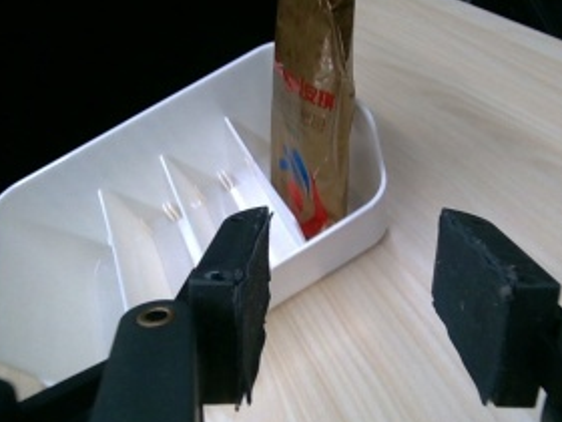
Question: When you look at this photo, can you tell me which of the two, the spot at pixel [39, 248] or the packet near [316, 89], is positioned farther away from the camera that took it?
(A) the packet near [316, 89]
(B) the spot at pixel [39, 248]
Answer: (B) the spot at pixel [39, 248]

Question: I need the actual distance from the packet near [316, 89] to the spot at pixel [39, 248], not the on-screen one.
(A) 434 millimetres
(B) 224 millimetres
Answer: (B) 224 millimetres

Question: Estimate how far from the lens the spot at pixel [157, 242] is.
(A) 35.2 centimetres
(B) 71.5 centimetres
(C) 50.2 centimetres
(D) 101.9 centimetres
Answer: (A) 35.2 centimetres

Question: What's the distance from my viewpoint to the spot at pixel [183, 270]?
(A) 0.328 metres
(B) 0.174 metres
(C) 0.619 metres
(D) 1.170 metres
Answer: (A) 0.328 metres

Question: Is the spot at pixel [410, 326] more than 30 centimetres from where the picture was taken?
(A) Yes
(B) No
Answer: (B) No

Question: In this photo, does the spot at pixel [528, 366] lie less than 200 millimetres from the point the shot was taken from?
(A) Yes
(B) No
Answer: (A) Yes

